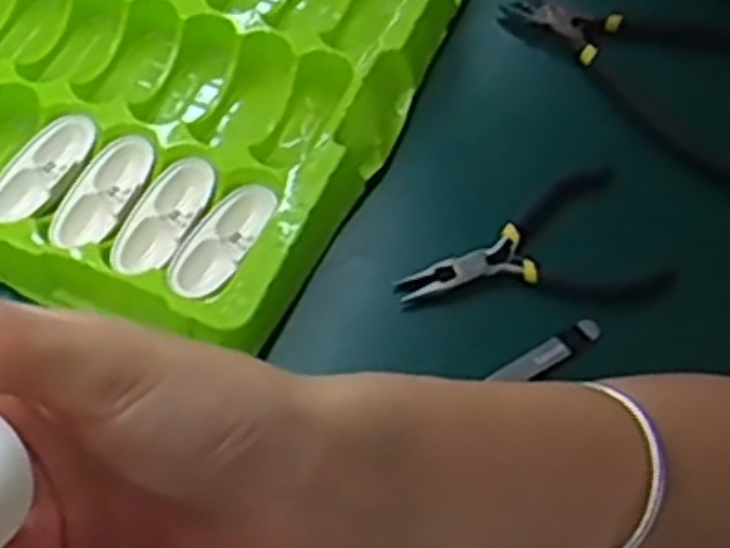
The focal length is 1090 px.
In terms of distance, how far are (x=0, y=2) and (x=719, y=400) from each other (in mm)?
403

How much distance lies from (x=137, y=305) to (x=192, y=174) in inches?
2.79

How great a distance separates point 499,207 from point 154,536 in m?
0.44

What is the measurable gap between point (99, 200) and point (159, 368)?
269 millimetres

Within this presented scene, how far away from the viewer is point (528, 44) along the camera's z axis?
1.852ft

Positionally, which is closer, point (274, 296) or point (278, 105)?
point (274, 296)

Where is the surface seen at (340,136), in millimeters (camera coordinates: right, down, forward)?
(-11, -61, 480)

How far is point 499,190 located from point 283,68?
0.584ft

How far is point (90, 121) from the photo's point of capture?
1.624 feet

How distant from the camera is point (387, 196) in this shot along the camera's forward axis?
69.1 centimetres

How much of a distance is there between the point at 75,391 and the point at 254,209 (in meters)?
0.28

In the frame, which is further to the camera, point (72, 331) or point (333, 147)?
point (333, 147)

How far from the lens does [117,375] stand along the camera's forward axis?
0.21 m

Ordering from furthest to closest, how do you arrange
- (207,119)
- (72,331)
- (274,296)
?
(207,119)
(274,296)
(72,331)

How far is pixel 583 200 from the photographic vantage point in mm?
530

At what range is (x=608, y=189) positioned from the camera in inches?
20.25

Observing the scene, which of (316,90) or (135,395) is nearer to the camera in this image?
(135,395)

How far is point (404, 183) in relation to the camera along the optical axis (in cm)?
68.2

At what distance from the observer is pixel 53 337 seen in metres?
0.20

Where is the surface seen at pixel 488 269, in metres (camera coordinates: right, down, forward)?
(0.053, -0.002, 0.475)

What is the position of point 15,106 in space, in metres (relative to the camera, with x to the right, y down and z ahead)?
(-0.163, -0.078, 0.499)

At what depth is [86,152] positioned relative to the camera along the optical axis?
49.1cm

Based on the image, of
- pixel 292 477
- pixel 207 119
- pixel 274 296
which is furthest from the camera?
pixel 207 119
